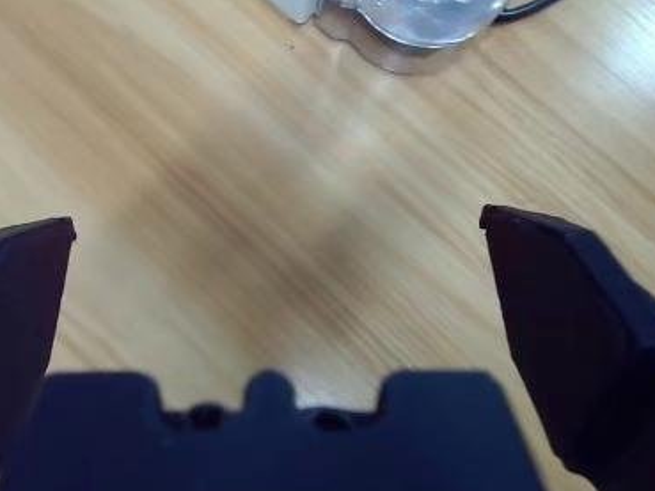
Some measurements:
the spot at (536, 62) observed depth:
0.27 meters
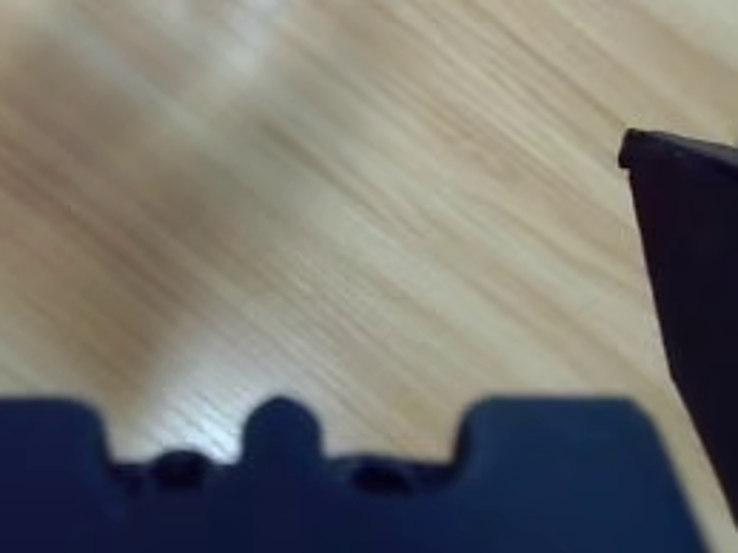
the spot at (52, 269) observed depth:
0.26 meters
